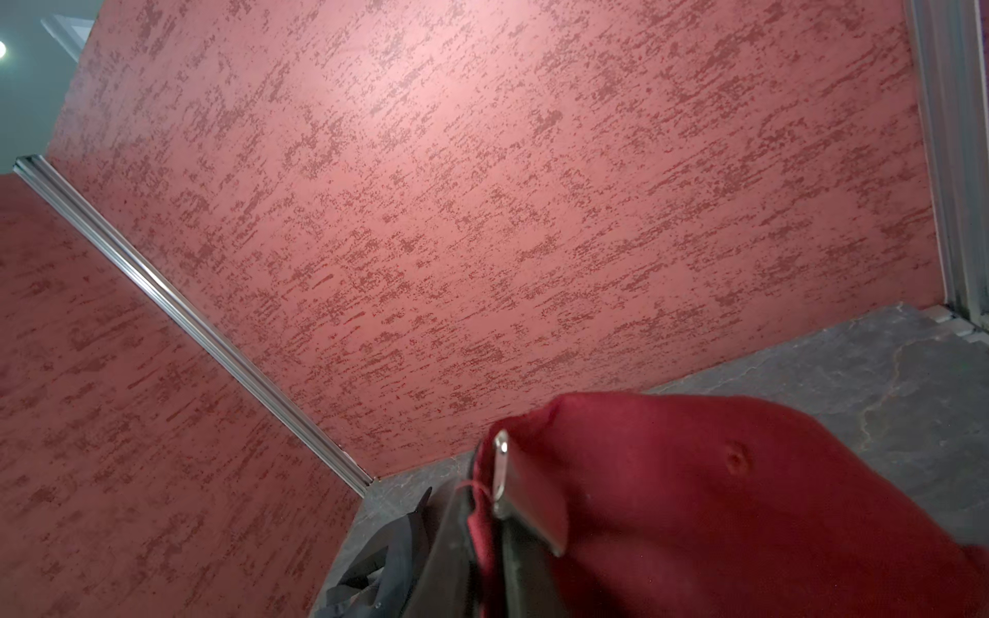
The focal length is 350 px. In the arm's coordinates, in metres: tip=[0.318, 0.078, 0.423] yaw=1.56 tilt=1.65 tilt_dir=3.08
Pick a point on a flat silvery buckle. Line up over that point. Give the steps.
Flat silvery buckle: at (516, 492)
Spot straight below the gripper: (490, 500)
Offset right in the picture ~ 0.013 m
Offset up in the picture ~ -0.010 m (measured parallel to the ground, though from here the point appears above the landing spot)
Picture right, in the arm's axes = (cos(yaw), sin(yaw)) = (cos(1.56), sin(1.56)) = (0.011, 1.000)
Picture up, in the arm's axes = (-sin(yaw), cos(yaw)) = (-1.000, 0.011)
Move = offset right * picture right + offset up * picture up = 0.013 * (0.011, 1.000) + (-0.010) * (-1.000, 0.011) = (0.010, 0.013) m
Target = tip + move = (0.318, 0.078) + (0.010, 0.013) = (0.328, 0.091) m
Length of the move = sqrt(0.010**2 + 0.013**2) = 0.016 m
Lined up before moving (within 0.02 m)? 0.016 < 0.02, so yes
